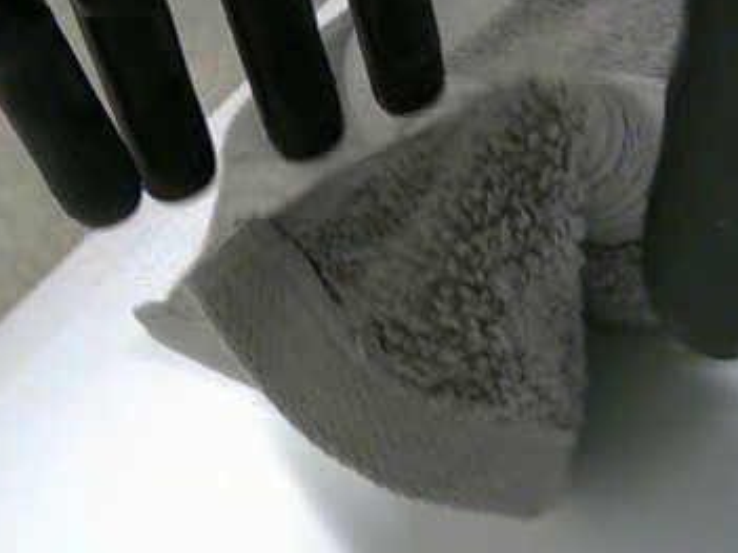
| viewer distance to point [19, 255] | 67.1 cm |
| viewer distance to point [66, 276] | 62.8 cm |
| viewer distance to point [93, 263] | 59.8 cm |
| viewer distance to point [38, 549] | 33.8 cm |
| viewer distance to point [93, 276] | 56.9 cm |
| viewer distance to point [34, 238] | 67.2 cm |
